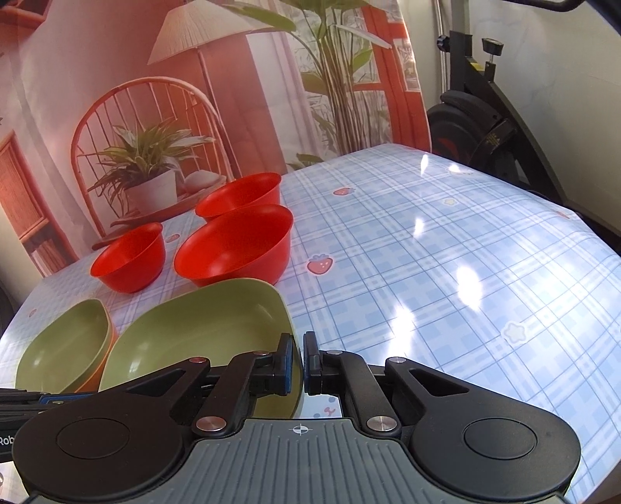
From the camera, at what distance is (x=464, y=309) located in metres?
0.186

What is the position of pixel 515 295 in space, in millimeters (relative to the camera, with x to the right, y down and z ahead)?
(167, 19, 178)

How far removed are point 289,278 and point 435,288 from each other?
13.2 cm

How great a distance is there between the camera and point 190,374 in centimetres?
7.9

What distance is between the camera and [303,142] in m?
0.667

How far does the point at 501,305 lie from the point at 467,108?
2.204ft

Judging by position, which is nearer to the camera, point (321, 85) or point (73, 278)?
point (73, 278)

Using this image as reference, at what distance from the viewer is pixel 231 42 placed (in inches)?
18.98

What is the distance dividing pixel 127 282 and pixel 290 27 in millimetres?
625

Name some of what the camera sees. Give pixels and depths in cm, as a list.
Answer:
- blue checked tablecloth (446, 271): 22.1 cm

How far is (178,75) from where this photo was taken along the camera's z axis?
0.498m

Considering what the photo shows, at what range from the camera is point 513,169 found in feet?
1.765

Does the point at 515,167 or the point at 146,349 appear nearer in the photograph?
the point at 146,349

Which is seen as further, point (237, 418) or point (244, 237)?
point (244, 237)

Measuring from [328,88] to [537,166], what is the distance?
0.522 metres

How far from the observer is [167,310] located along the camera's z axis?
0.201 m

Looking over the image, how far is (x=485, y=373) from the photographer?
5.65 inches

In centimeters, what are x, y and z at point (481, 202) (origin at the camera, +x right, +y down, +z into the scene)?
(21.5, -8.0, 28.8)
